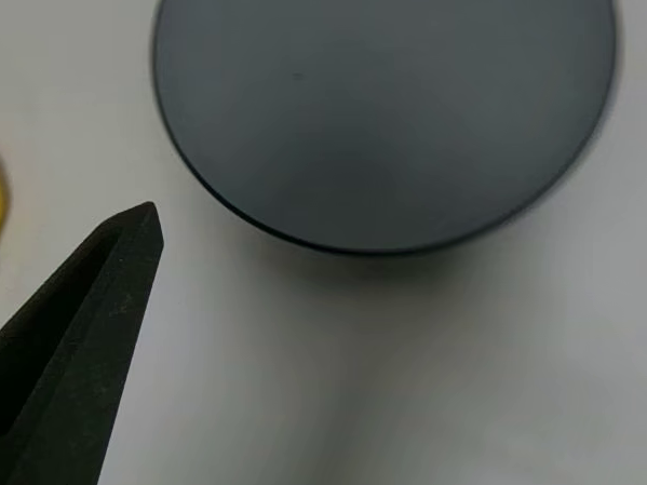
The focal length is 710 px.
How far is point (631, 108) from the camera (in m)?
0.36
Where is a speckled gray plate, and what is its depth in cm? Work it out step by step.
Pixel: (386, 49)
Edge pixels: (152, 57), (615, 57)
Span in pixels = 615 - 152 = 463 px
Real span ≈ 23.2 cm
Distance = focal length · real span / span in pixels = 710 · 23.2 / 463 = 35.6 cm
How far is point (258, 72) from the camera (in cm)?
36.3
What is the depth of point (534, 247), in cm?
34.2
